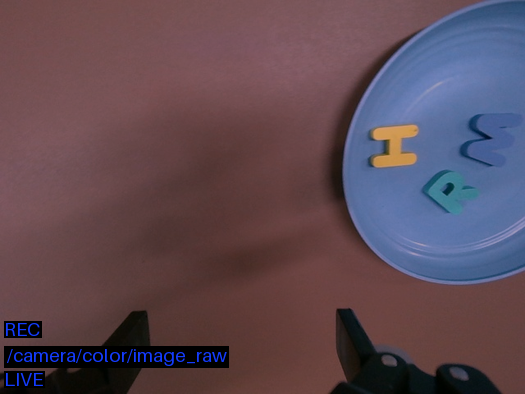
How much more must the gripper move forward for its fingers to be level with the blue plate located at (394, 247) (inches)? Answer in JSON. {"value_in": 3.4}
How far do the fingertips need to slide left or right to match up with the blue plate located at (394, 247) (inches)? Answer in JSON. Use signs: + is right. {"right_in": 4.5}
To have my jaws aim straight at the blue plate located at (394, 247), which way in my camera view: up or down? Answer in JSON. {"value": "up"}
